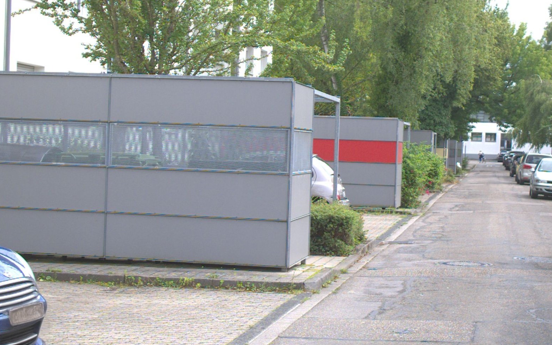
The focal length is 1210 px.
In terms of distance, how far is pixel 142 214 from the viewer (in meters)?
14.6

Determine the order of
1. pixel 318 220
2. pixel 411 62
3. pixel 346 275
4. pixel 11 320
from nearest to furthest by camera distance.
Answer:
pixel 11 320
pixel 346 275
pixel 318 220
pixel 411 62

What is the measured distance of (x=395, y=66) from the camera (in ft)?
152

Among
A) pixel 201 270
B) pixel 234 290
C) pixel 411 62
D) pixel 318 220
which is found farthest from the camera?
pixel 411 62

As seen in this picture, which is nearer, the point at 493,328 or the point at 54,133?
the point at 493,328

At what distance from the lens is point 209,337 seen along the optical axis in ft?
32.7

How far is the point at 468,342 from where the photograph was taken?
981 cm

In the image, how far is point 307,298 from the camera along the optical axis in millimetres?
12604

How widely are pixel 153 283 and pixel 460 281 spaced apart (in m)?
3.64

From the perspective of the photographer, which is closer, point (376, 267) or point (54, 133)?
point (54, 133)

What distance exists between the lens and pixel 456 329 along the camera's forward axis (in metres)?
10.4

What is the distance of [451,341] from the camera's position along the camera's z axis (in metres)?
9.81

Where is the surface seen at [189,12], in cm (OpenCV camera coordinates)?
(-136, -248, 1895)

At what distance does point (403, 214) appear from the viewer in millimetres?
28791

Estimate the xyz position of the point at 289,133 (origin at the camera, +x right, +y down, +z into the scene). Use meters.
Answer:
(0.16, -0.46, 14.27)

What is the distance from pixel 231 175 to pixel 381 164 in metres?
16.1

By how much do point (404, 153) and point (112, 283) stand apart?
17333 millimetres

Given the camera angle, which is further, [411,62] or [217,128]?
[411,62]

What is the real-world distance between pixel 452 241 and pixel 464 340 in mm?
10931

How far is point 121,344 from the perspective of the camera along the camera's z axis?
9412mm

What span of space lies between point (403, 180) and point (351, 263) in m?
14.0

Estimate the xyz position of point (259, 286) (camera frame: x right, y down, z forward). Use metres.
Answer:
(-0.18, 1.24, 13.26)

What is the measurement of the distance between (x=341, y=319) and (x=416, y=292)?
2.51m
